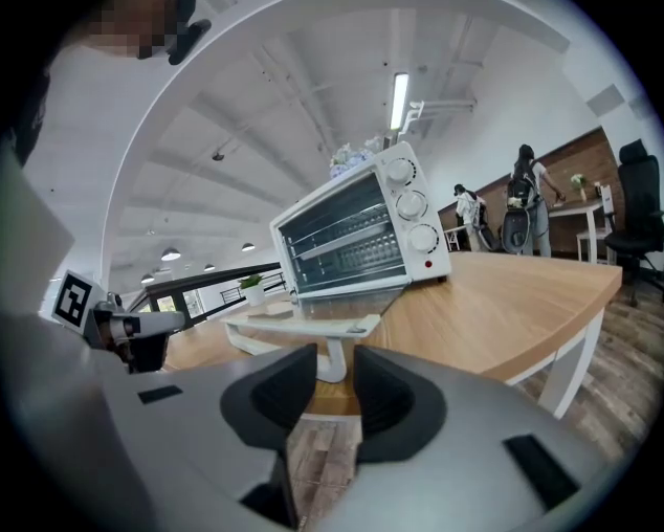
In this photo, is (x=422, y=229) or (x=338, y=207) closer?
(x=422, y=229)

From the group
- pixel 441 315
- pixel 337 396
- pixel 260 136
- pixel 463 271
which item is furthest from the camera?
pixel 260 136

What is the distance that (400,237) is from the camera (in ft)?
0.888

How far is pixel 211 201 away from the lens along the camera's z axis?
4.085 metres

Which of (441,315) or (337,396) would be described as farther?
(441,315)

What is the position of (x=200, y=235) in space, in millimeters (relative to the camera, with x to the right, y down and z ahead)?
(-5349, -1265, 5311)

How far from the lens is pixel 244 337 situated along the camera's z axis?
0.242 m

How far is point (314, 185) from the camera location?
5.498m

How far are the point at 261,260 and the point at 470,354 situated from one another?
24.636 ft

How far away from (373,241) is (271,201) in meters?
6.347

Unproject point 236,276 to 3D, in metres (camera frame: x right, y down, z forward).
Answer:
(-0.755, 0.085, 1.135)

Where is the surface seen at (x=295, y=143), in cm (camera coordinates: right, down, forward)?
(-85.3, -284.9, 311.1)

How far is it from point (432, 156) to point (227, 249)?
8.795 meters

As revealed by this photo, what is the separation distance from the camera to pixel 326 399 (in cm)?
10.5

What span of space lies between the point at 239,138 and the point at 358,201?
3457 mm

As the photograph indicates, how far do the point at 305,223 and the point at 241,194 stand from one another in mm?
5209

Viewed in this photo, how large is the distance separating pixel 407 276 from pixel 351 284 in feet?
0.486

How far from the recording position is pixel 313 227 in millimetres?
429

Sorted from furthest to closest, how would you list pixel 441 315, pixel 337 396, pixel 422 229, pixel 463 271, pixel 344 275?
pixel 344 275, pixel 463 271, pixel 422 229, pixel 441 315, pixel 337 396

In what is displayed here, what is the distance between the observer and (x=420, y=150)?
3.614m

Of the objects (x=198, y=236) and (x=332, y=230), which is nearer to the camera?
(x=332, y=230)

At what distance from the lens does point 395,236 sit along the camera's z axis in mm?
302

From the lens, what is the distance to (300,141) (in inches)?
121.20
